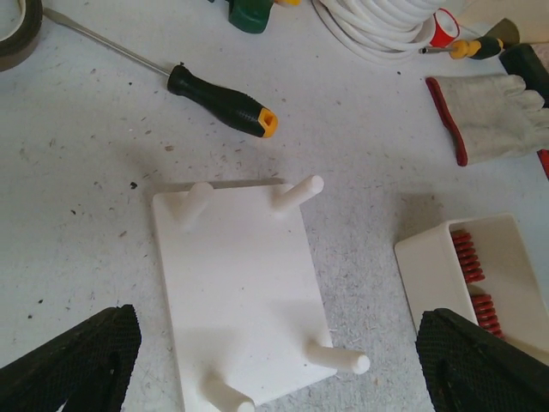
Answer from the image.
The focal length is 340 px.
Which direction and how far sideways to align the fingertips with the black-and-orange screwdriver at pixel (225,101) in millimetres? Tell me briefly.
Probably 49 millimeters left.
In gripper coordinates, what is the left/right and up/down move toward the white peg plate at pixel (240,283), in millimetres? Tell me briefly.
Move 31 millimeters left and 86 millimeters down.
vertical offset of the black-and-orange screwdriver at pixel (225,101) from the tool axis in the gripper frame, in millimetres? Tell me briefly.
Go 33 millimeters up.
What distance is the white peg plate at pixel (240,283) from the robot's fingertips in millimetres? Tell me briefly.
The gap is 158 millimeters.
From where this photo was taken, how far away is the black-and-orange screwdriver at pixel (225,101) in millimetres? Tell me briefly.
Close to 278 millimeters.
